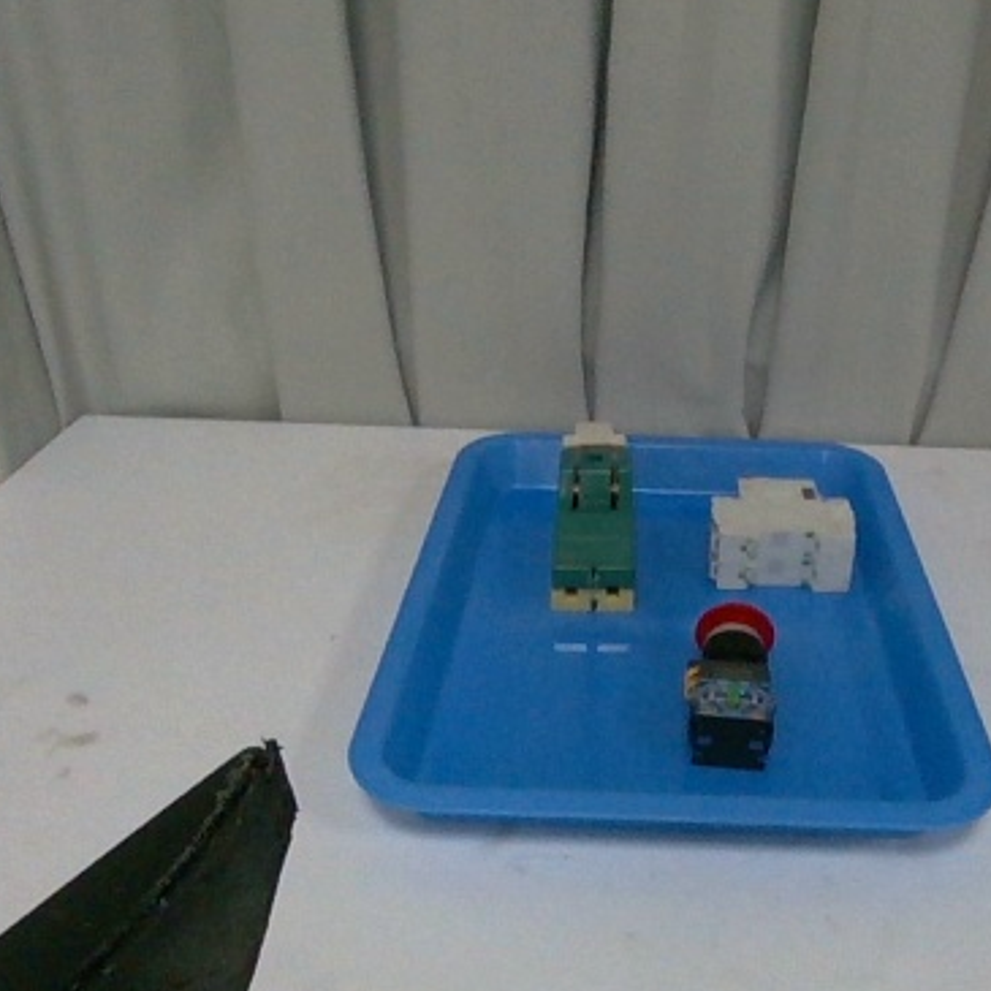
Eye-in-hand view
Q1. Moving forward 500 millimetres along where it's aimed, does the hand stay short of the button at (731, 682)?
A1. No

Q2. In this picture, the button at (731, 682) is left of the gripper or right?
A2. right

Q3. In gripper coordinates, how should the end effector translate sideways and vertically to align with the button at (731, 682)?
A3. Right by 42 millimetres / down by 224 millimetres

